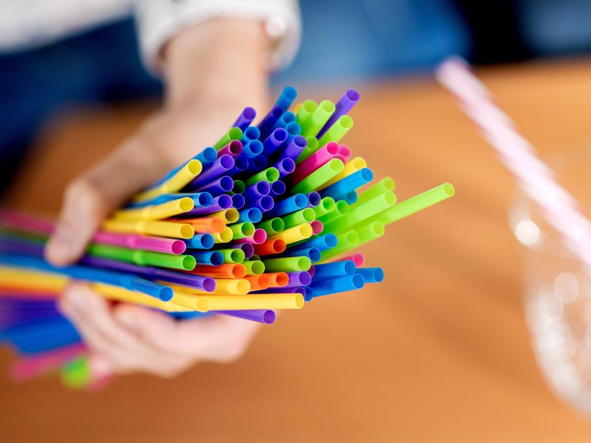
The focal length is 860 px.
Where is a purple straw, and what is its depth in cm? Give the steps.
Pixel: (252, 315)
Edge pixels: (214, 311), (274, 317)
Size in the image = √((274 − 214)² + (317 − 311)²) = 60 px
Actual size ≈ 2.5 cm
Depth = focal length × actual size / size in the image = 860 × 2.5 / 60 = 35.8 cm
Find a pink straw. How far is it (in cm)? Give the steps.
Pixel: (314, 162)
Edge pixels: (291, 179), (337, 144)
Size in the image = √((337 − 291)² + (179 − 144)²) = 58 px
Actual size ≈ 2.4 cm
Depth = focal length × actual size / size in the image = 860 × 2.4 / 58 = 35.6 cm
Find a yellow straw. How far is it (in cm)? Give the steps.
Pixel: (150, 228)
Edge pixels: (102, 224), (194, 232)
Size in the image = √((194 − 102)² + (232 − 224)²) = 92 px
Actual size ≈ 4.0 cm
Depth = focal length × actual size / size in the image = 860 × 4.0 / 92 = 37.4 cm
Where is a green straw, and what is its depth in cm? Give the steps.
Pixel: (143, 256)
Edge pixels: (87, 249), (194, 264)
Size in the image = √((194 − 87)² + (264 − 249)²) = 108 px
Actual size ≈ 4.8 cm
Depth = focal length × actual size / size in the image = 860 × 4.8 / 108 = 38.2 cm
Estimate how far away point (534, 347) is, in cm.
57.5
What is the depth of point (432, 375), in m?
0.57
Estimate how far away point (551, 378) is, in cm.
56.3
